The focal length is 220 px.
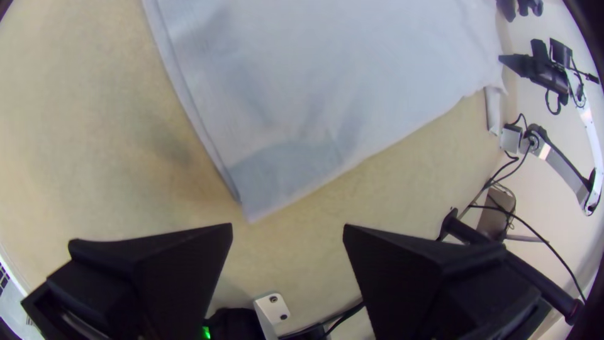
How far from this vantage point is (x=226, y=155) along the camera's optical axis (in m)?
0.131

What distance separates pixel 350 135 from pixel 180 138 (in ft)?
0.394

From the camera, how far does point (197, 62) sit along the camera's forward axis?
106 millimetres

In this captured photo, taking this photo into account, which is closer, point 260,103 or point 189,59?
point 189,59

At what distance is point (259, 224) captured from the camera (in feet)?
0.511

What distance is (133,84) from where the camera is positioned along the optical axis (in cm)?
9.5

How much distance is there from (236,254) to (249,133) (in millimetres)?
92

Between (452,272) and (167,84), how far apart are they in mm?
151

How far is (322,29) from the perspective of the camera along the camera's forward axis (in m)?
0.125

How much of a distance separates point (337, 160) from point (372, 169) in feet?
0.131

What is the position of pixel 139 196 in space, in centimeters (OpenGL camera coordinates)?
(-9.6, -1.4, -11.7)

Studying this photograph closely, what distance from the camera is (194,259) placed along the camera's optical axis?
0.070m

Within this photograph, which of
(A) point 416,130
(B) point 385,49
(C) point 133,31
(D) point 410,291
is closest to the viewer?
(D) point 410,291

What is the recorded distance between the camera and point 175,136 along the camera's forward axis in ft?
0.381

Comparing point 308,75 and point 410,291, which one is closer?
point 410,291

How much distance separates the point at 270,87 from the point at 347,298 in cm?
25.4

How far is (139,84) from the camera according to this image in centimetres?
9.7

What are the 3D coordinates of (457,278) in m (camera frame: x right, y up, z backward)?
(0.044, -0.027, -0.038)

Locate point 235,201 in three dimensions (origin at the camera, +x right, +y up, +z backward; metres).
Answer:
(-0.035, -0.018, -0.143)

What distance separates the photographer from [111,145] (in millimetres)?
101

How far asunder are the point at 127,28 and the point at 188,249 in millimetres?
130

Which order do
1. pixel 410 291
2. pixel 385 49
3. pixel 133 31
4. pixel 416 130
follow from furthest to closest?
pixel 416 130
pixel 385 49
pixel 133 31
pixel 410 291

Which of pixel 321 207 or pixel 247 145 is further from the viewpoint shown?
pixel 321 207
